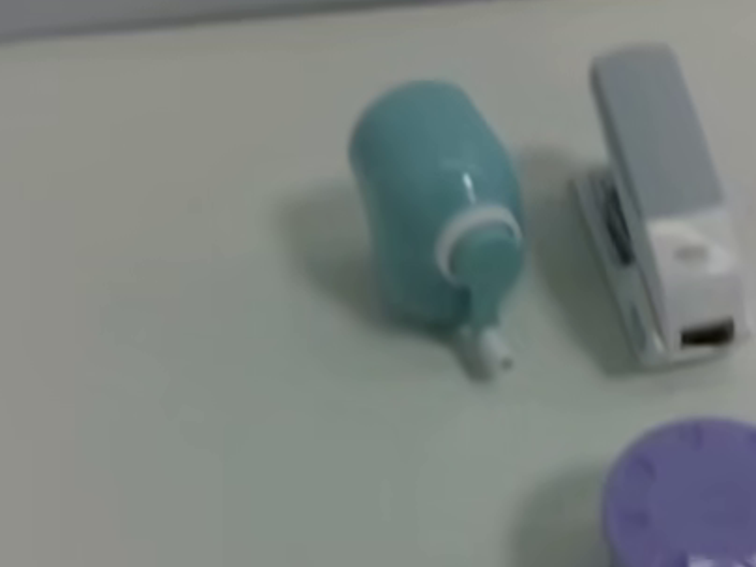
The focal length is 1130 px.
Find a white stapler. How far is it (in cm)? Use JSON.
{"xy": [668, 206], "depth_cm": 44.9}
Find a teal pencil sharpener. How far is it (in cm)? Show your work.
Location: (438, 193)
Endpoints: (414, 81), (479, 375)
Apparent span = sqrt((479 - 414)**2 + (375 - 81)**2) = 301 px
Real span ~ 12.6 cm
Depth = focal length * real span / apparent span = 1130 * 12.6 / 301 = 47.3 cm
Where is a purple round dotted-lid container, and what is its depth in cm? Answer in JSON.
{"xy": [717, 530], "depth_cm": 36.9}
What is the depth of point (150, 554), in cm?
44.4
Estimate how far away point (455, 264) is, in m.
0.443
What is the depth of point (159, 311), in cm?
53.1
